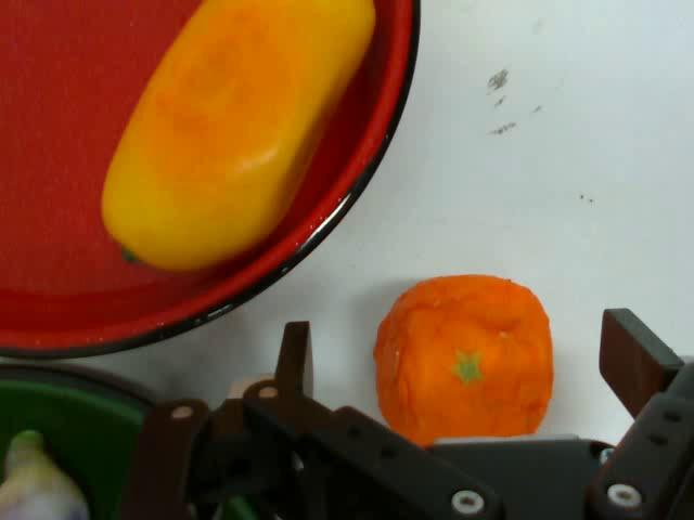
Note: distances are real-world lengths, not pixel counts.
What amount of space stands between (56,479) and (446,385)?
13.3 centimetres

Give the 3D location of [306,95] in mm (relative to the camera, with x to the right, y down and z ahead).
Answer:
(-14, -54, 218)

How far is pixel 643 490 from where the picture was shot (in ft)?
0.310

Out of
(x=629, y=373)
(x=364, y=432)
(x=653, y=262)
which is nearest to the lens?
(x=364, y=432)

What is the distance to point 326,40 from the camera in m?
0.219

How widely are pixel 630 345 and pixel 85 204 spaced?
203 mm

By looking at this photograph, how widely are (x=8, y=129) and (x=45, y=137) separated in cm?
1.6

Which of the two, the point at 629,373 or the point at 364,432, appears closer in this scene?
the point at 364,432

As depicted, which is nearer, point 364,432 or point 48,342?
point 364,432

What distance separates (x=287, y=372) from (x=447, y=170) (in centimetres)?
13.7

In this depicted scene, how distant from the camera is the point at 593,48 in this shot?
0.269 metres

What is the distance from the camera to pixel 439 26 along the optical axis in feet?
0.897

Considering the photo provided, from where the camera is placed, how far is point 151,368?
0.250 metres

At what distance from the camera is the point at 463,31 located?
27.2 centimetres

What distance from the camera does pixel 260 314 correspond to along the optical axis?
25.2 cm

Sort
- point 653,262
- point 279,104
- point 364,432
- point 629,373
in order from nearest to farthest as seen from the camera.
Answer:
point 364,432
point 629,373
point 279,104
point 653,262

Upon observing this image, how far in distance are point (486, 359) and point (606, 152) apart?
126mm

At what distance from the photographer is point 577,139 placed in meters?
0.261

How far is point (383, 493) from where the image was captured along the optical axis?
100 mm

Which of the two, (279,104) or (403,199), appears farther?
(403,199)

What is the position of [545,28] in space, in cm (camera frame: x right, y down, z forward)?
(8.1, -9.5, 27.1)

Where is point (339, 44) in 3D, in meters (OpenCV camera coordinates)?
(-0.003, -0.073, 0.223)

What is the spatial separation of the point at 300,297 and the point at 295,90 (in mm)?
79
